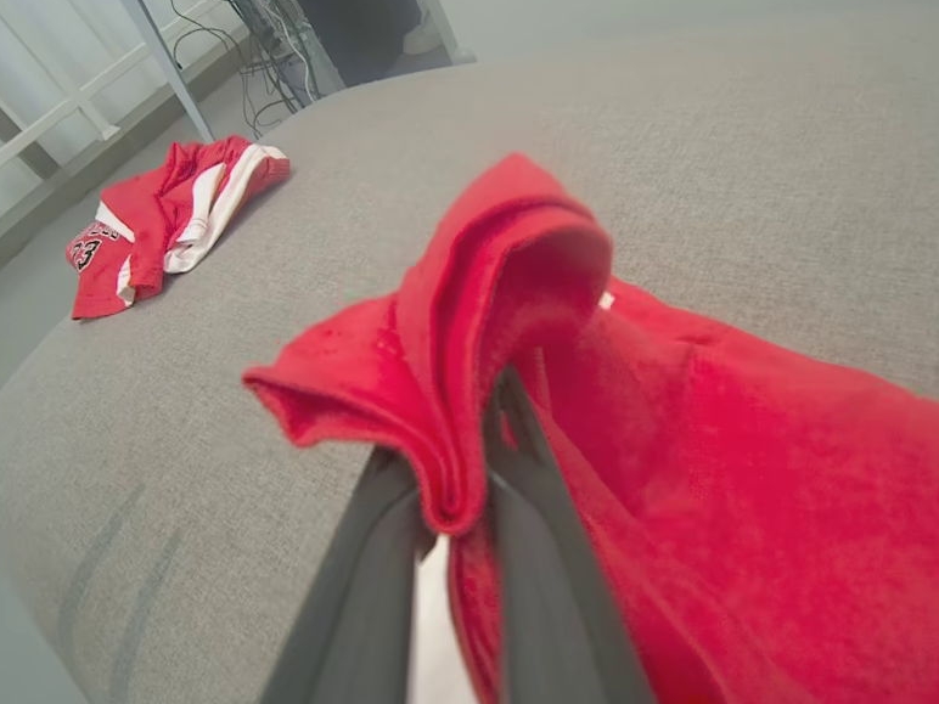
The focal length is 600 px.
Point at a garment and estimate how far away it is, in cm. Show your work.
Pixel: (166, 210)
Edges: (79, 279), (259, 146)
Span in pixels = sqrt((259 - 79)^2 + (279 - 146)^2) = 224 px
Real span ≈ 17.7 cm
Distance = focal length * real span / span in pixels = 600 * 17.7 / 224 = 47.4 cm
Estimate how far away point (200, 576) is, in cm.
24.9
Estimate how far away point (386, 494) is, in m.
0.074
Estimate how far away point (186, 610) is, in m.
0.243
